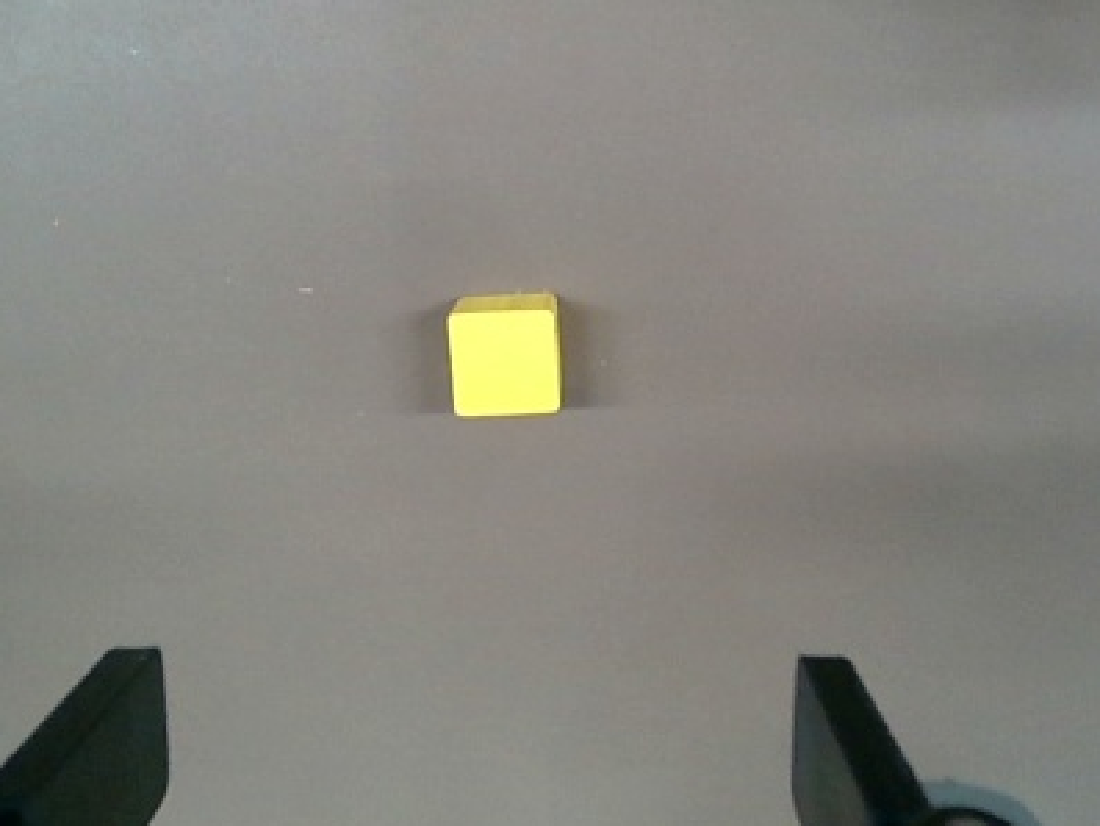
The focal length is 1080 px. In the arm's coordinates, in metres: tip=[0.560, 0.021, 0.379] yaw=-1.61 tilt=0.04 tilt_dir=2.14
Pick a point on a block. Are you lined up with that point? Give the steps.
Block: at (505, 356)
Going straight down, the gripper lands at: (555, 321)
Offset right in the picture ~ -0.022 m
Offset up in the picture ~ -0.016 m
Picture right, in the arm's axes = (cos(yaw), sin(yaw)) = (cos(-1.61), sin(-1.61)) = (-0.039, -0.999)
Picture up, in the arm's axes = (-sin(yaw), cos(yaw)) = (0.999, -0.039)
Move = offset right * picture right + offset up * picture up = -0.022 * (-0.039, -0.999) + (-0.016) * (0.999, -0.039) = (-0.015, 0.023) m
Target = tip + move = (0.560, 0.021) + (-0.015, 0.023) = (0.545, 0.044) m
Distance to move = sqrt((-0.015)**2 + 0.023**2) = 0.027 m
Lined up (within 0.02 m)? 0.027 >= 0.02, so no
